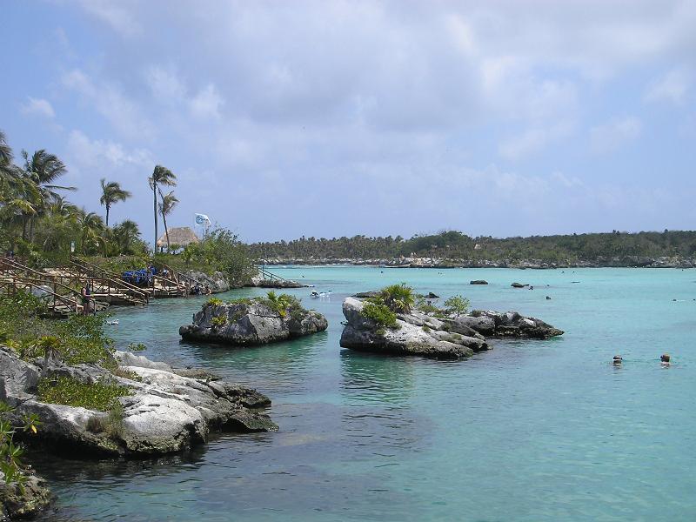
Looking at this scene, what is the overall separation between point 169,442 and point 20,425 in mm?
2787

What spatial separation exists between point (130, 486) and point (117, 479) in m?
0.44

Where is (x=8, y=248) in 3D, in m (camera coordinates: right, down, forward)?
(-28.08, -1.04, 53.66)

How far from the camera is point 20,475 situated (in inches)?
377

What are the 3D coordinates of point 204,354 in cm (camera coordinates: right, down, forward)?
(-588, 384, 2666)

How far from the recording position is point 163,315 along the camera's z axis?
42.5 m

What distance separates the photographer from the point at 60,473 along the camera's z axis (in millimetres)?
11773

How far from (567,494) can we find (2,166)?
166 feet

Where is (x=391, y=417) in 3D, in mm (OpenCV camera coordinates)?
(1128, 4011, 16672)

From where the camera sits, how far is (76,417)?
12.6 m

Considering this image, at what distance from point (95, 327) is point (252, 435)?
8.00 meters

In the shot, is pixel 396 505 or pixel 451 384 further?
pixel 451 384

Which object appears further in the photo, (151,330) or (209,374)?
(151,330)

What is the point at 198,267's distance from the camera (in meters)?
69.8

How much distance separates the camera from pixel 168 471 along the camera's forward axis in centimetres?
1220

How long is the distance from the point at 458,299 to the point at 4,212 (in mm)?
36664

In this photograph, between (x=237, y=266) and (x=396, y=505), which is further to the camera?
(x=237, y=266)

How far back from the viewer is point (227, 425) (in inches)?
592

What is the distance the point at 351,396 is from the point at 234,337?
11.2m

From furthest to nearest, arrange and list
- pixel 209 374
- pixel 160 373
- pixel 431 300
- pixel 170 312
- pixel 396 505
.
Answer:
1. pixel 431 300
2. pixel 170 312
3. pixel 209 374
4. pixel 160 373
5. pixel 396 505

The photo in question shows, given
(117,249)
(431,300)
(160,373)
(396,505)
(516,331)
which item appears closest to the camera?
(396,505)

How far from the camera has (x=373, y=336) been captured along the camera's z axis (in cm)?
2720

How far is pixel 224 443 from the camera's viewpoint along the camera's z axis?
46.0 feet
